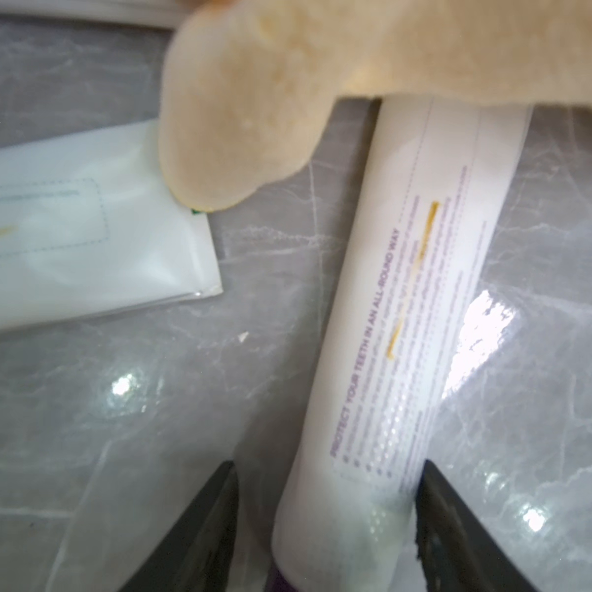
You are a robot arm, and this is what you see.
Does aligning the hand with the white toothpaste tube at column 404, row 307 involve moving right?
Yes
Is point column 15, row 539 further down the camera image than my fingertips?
Yes
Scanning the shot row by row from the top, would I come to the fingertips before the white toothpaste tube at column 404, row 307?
No
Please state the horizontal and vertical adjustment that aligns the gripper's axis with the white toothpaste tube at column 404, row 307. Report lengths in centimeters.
Right by 2.0cm and up by 4.5cm
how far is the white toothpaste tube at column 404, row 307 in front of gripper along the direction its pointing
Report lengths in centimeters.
1.4cm
